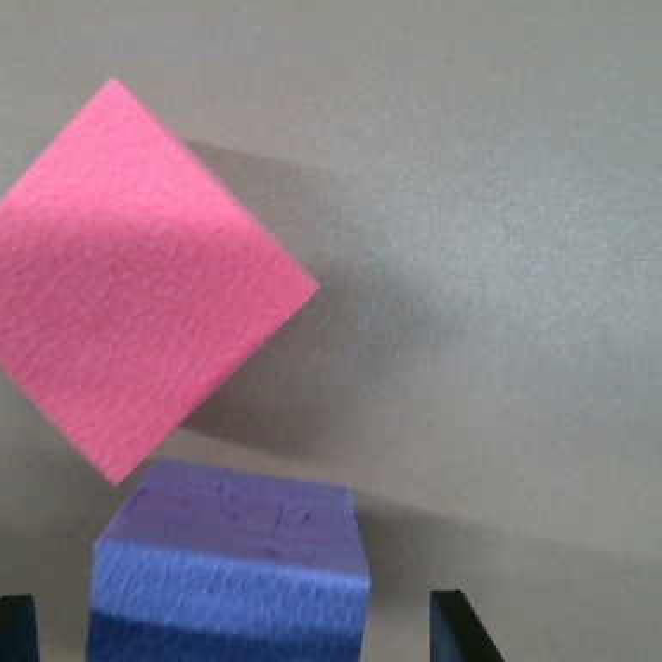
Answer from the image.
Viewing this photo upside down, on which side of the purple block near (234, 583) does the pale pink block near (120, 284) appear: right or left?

right

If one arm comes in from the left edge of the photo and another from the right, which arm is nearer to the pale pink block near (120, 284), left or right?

left

